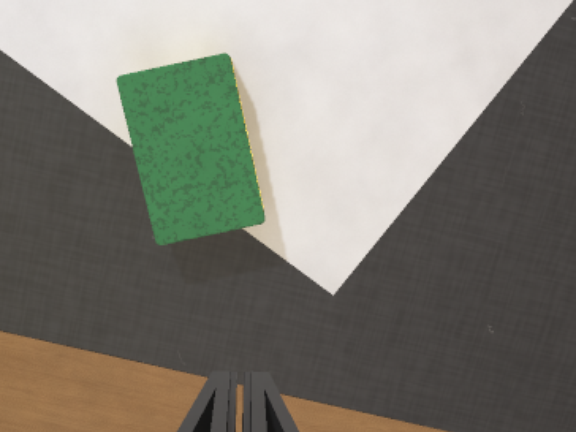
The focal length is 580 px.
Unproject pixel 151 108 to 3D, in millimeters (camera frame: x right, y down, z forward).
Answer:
(-81, -64, 332)

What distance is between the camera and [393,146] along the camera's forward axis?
15.00 inches

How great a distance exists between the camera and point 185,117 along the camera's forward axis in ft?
1.097

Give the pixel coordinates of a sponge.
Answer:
(192, 149)

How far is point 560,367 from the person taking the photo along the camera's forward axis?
0.428 meters

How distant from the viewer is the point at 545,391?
0.432 m

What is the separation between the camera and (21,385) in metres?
1.417

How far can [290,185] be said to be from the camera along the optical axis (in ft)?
1.254

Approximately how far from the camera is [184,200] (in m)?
0.346

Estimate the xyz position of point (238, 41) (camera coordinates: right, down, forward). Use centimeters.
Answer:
(-3.2, -11.1, 35.7)

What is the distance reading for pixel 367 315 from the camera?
0.408 metres
